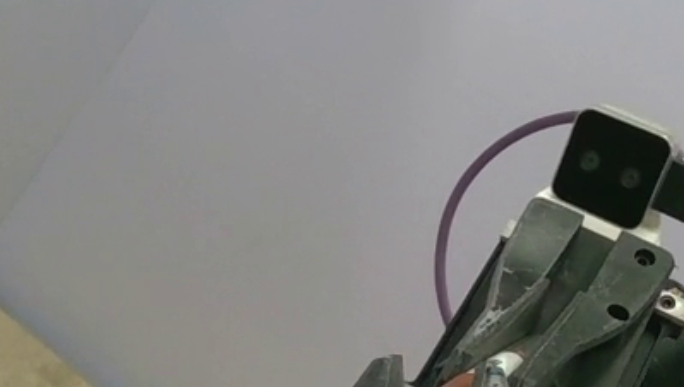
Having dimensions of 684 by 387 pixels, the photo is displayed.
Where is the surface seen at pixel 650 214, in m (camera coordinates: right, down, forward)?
(0.129, 0.008, 0.292)

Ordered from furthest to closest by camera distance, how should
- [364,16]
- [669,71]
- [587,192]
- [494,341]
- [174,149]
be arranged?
[174,149], [364,16], [669,71], [587,192], [494,341]

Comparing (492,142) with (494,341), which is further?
(492,142)

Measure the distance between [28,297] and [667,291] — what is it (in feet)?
2.843

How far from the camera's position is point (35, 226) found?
966mm

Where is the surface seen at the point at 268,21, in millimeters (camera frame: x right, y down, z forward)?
(-78, -193, 882)

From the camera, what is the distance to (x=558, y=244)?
257mm

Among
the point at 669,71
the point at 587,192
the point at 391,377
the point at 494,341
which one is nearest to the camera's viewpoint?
the point at 391,377

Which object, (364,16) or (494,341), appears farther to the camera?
(364,16)

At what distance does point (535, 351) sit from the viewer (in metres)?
0.194

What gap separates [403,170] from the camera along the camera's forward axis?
2.770 feet

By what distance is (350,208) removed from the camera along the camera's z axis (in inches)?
33.96

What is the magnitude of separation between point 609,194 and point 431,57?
1.829 feet

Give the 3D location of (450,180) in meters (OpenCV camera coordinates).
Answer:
(0.123, -0.014, 0.830)

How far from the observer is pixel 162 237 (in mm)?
924

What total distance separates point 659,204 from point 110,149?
0.762 meters

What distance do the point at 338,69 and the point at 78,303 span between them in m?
0.426

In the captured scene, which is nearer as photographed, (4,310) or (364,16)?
(364,16)

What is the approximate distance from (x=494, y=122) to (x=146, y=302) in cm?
46.6

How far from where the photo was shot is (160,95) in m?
0.921

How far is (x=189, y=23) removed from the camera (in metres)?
0.908

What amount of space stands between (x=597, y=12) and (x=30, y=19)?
1.852 ft

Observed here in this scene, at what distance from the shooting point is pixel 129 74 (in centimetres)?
93.0
